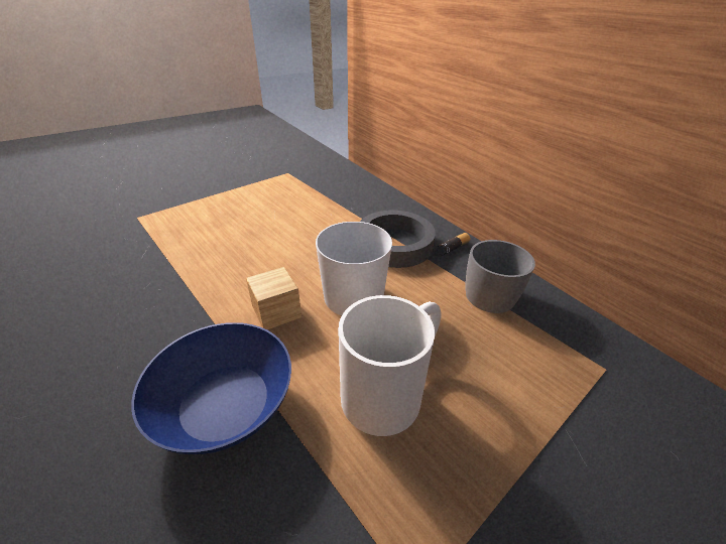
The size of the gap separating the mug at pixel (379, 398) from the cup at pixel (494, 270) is 3.2 inches.
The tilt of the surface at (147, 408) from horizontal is 59 deg.
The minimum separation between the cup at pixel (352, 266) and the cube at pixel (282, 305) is 1.1 inches.
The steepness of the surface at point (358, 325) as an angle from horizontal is 90 deg.
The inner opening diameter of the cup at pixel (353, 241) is 2.9 inches.
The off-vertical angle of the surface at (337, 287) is 4 deg.
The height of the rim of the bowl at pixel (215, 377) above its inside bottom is 1.2 inches.
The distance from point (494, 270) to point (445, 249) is 2.7 inches.
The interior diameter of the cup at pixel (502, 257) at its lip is 2.4 inches.
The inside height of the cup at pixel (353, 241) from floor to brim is 2.8 inches.
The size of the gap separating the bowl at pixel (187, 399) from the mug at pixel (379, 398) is 1.5 inches.
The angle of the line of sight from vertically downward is 52 deg.
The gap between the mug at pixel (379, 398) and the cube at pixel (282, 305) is 3.5 inches.
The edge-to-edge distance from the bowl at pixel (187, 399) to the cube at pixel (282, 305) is 1.0 inches.
